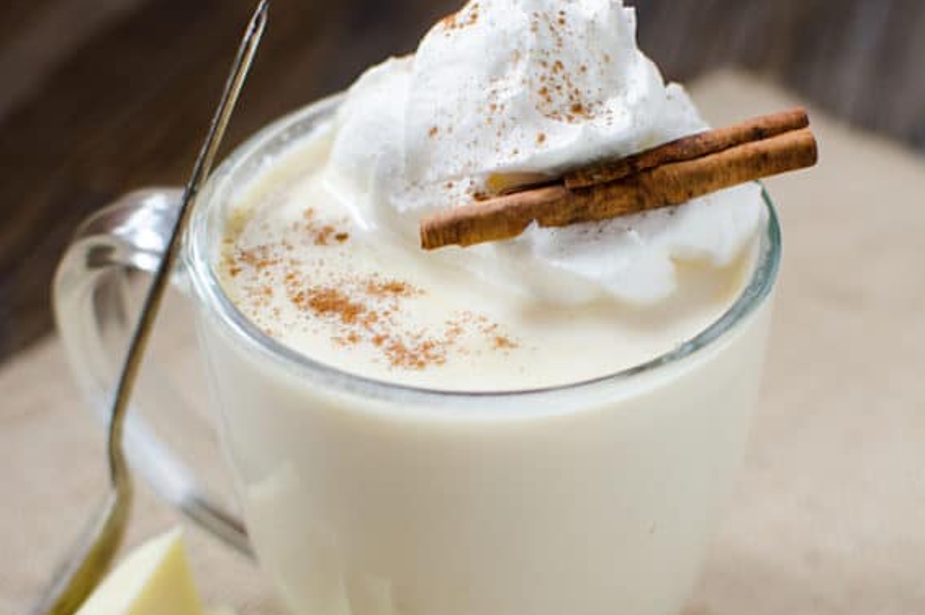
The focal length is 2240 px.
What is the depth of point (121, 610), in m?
0.355
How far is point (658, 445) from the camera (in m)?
0.323
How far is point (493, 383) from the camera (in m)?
0.311
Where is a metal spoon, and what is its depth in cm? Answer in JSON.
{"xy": [120, 496], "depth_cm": 39.2}
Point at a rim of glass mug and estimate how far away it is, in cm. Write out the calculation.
Location: (410, 393)
Endpoints: (184, 246), (729, 334)
Size in pixels = √((729 - 184)² + (334 - 246)²) = 552 px
True size ≈ 8.2 cm
Distance from the camera = focal length × true size / size in pixels = 2240 × 8.2 / 552 = 33.3 cm
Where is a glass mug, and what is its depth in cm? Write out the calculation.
Location: (437, 489)
Endpoints: (54, 298), (678, 612)
Size in pixels = √((678 - 54)² + (612 - 298)²) = 699 px
True size ≈ 10.4 cm
Distance from the camera = focal length × true size / size in pixels = 2240 × 10.4 / 699 = 33.3 cm
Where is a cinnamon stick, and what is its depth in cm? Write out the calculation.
Location: (619, 190)
Endpoints: (419, 236), (816, 151)
Size in pixels = √((816 - 419)² + (236 - 151)²) = 406 px
True size ≈ 5.9 cm
Distance from the camera = focal length × true size / size in pixels = 2240 × 5.9 / 406 = 32.6 cm
